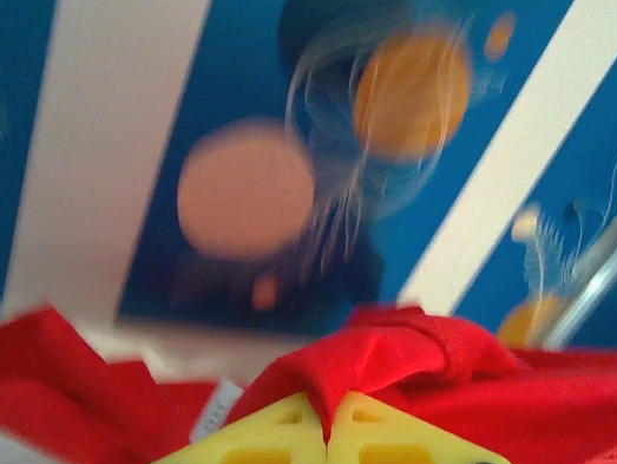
Depth-wise, of the spot at column 519, row 326 and the spot at column 131, row 110, the nearer is the spot at column 131, row 110.
The distance from the spot at column 73, row 200 to the spot at column 348, row 129 is 32.7 cm.
The spot at column 287, row 203 lies at roughly 60.1 cm from the camera.
Measured from the camera, the spot at column 73, row 200 is 51.9 cm away.
The distance between the lens and the spot at column 348, row 129 is 57.2 cm.
The estimated depth of the spot at column 512, row 305 from the camera is 86.3 cm.
The photo places the spot at column 61, row 240 at a depth of 53.9 cm.
Taking depth into account, the spot at column 519, row 326 and the spot at column 131, row 110 are 80.0 cm apart.
